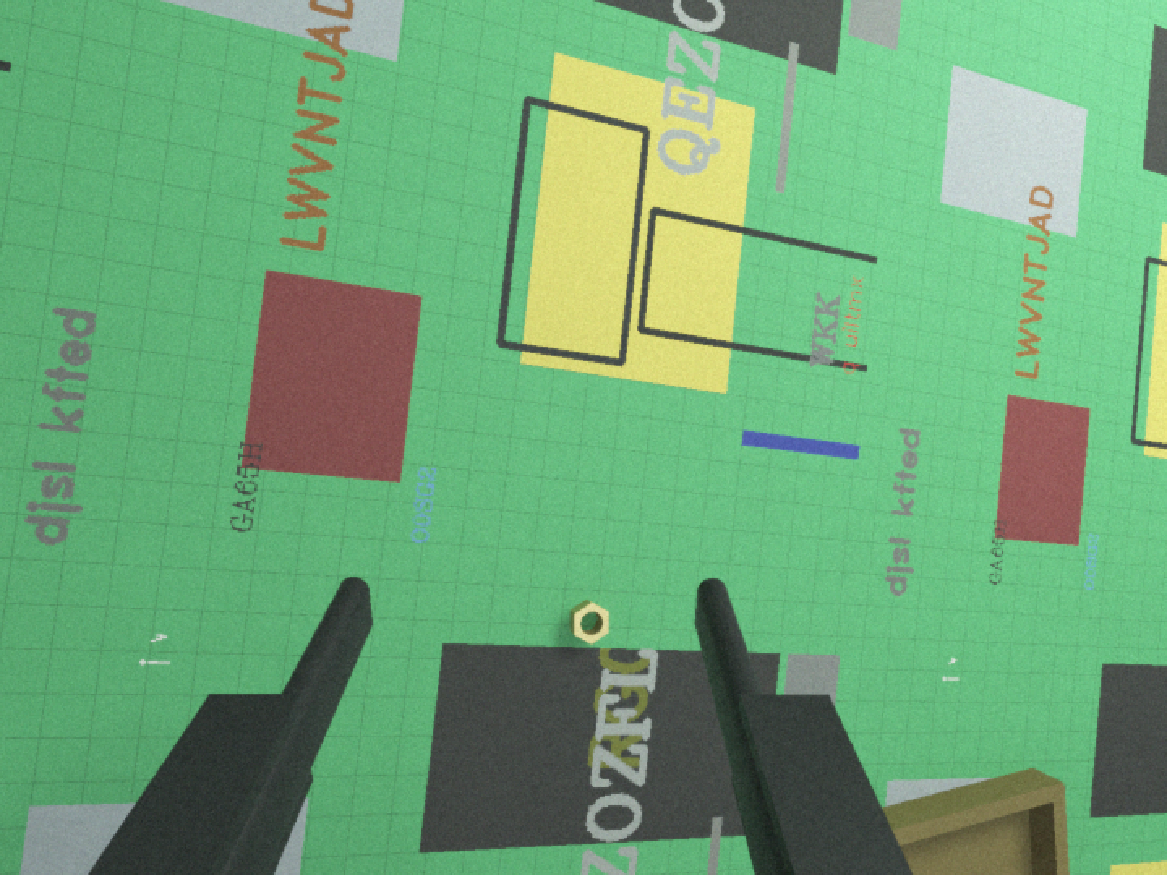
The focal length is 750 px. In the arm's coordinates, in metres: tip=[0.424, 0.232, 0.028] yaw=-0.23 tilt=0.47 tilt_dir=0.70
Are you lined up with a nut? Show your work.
Nut: at (598, 627)
Going straight down, the gripper lands at: (484, 561)
Error right in the image ≈ 0.041 m
Error up in the image ≈ -0.025 m
Image right, in the arm's axes = (cos(yaw), sin(yaw)) = (cos(-0.23), sin(-0.23)) = (0.974, -0.228)
Image up, in the arm's axes = (-sin(yaw), cos(yaw)) = (0.228, 0.974)
Move = error right × image right + error up × image up = 0.041 × (0.974, -0.228) + (-0.025) × (0.228, 0.974) = (0.034, -0.034) m
Target = tip + move = (0.424, 0.232) + (0.034, -0.034) = (0.458, 0.198) m
Distance to move = √(0.034² + (-0.034)²) = 0.048 m
Lined up (within 0.02 m)? 0.048 ≥ 0.02, so no
